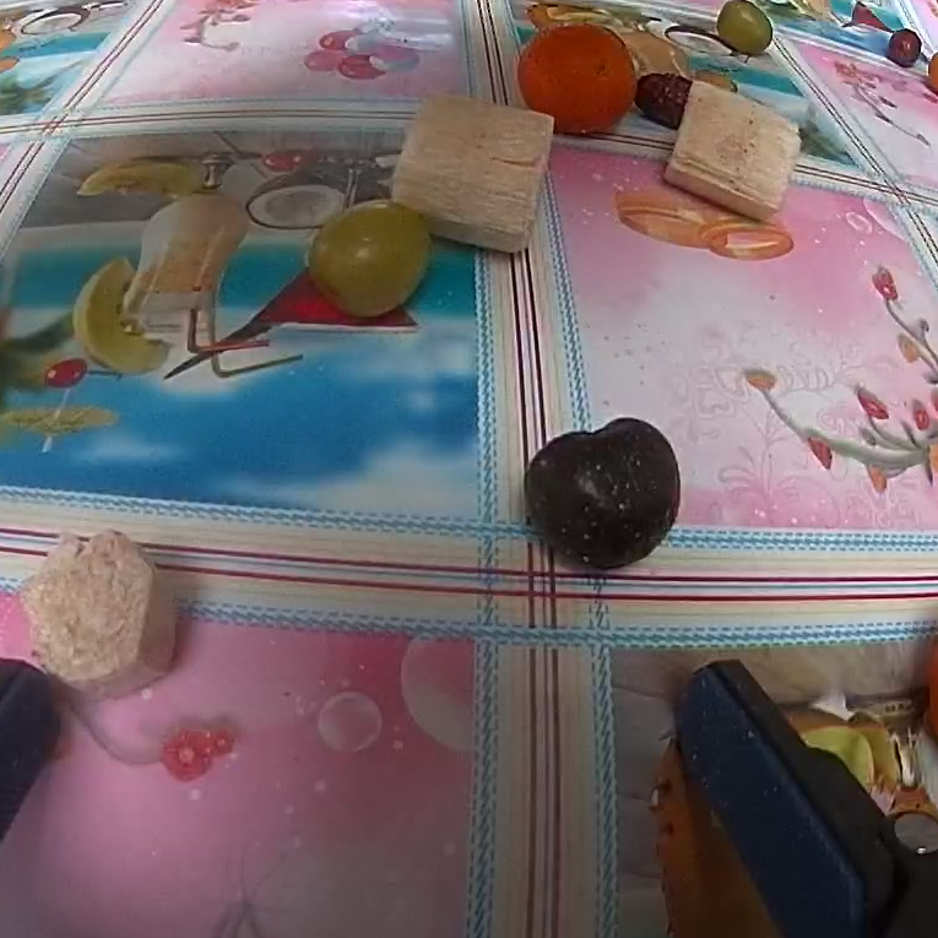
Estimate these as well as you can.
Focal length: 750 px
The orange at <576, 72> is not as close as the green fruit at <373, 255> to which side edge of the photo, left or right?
left
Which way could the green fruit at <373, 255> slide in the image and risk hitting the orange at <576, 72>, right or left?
right
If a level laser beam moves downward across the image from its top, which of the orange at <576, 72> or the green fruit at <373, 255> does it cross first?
the orange
